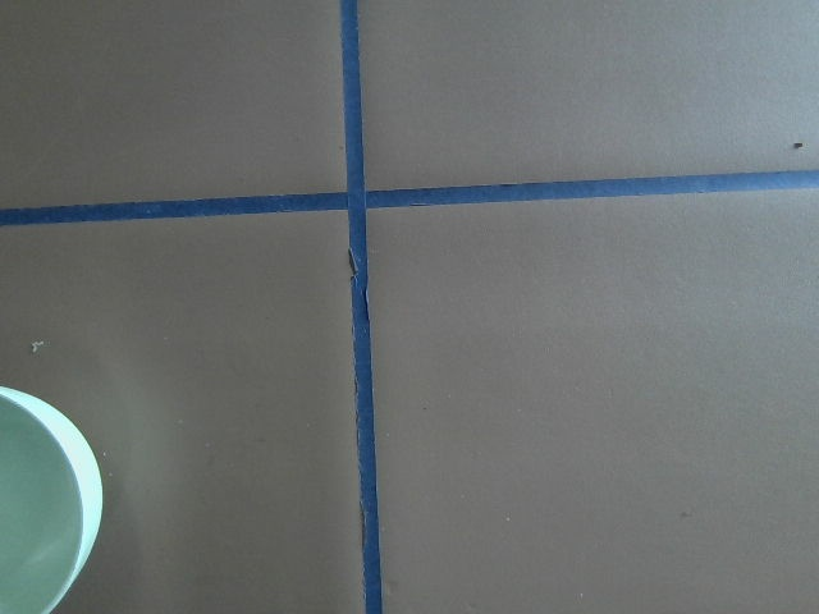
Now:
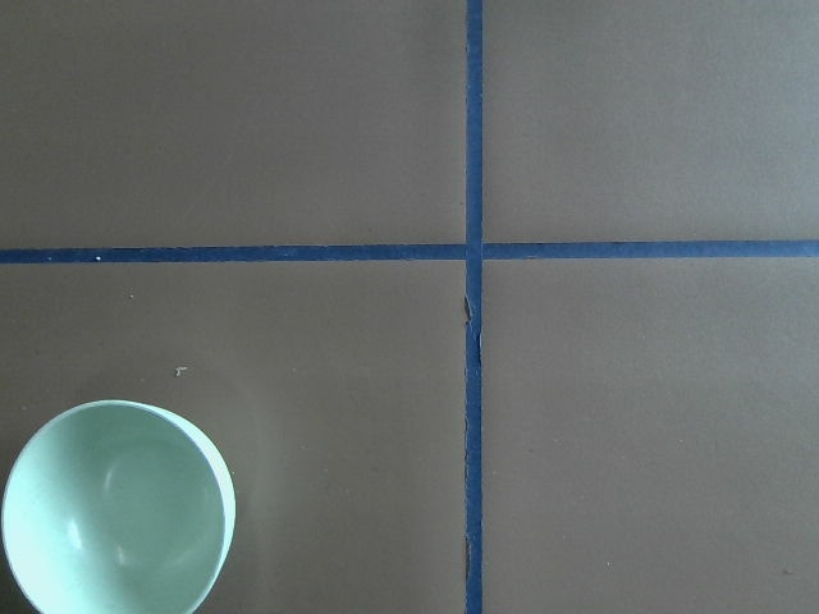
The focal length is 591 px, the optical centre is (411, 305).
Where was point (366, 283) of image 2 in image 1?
[240, 239]
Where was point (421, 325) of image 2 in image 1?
[303, 282]
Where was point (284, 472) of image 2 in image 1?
[161, 450]
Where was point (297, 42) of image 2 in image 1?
out of view
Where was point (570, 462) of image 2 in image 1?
[466, 418]
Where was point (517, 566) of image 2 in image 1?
[416, 529]
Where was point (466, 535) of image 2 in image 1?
[361, 502]
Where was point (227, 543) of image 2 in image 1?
[89, 530]
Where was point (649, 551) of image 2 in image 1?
[549, 504]
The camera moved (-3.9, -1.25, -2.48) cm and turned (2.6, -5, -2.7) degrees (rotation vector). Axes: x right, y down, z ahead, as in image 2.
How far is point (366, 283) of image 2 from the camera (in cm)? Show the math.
Match in image 1: (240, 239)
Lens distortion: small
Without the rotation = (240, 239) rotated by (-2.6, 5, 2.7) degrees = (298, 261)
Shift in x = 298 - 366 = -68 px
Pixels from centre = 298 - 411 = -113 px
Depth = (focal length * move right - pixels from centre * move ahead) / shift = (591 * (-3.9) - (-113) * (-2.48)) / (-68) = (-2304.9 - 280.24) / (-68) = -2585.14 / (-68) = 38.0 cm
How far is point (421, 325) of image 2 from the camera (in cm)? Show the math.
Match in image 1: (303, 282)
Lens distortion: small
Without the rotation = (303, 282) rotated by (-2.6, 5, 2.7) degrees = (356, 305)
Shift in x = 356 - 421 = -65 px
Pixels from centre = 356 - 411 = -55 px
Depth = (focal length * move right - pixels from centre * move ahead) / shift = (591 * (-3.9) - (-55) * (-2.48)) / (-65) = (-2304.9 - 136.4) / (-65) = -2441.3 / (-65) = 37.6 cm
